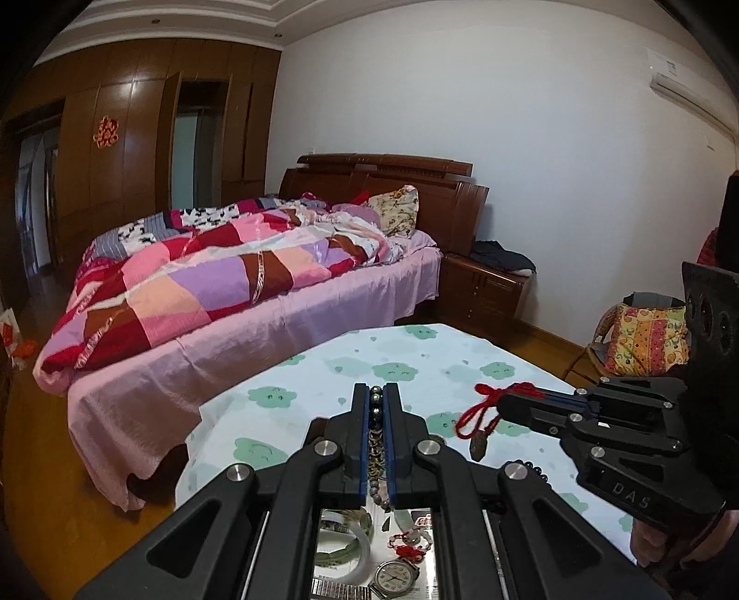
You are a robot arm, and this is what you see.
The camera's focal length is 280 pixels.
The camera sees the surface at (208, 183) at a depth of 2.70m.
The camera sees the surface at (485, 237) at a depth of 1.83m.
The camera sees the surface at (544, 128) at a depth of 1.29m.
